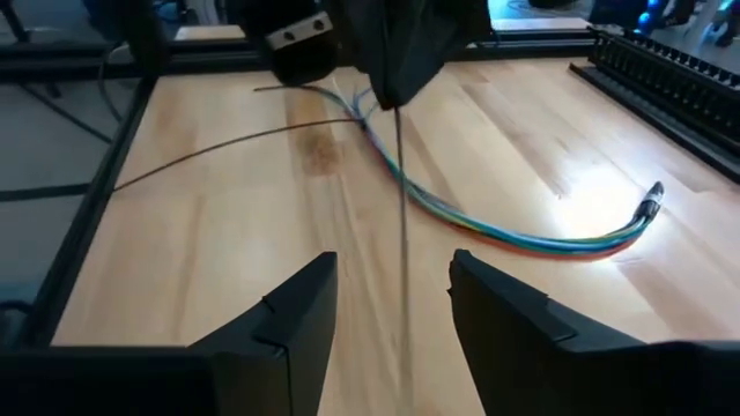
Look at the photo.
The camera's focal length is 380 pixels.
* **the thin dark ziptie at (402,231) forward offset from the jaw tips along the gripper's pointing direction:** 18 centimetres
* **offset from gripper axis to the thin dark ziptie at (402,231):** 2 centimetres right, 7 centimetres down
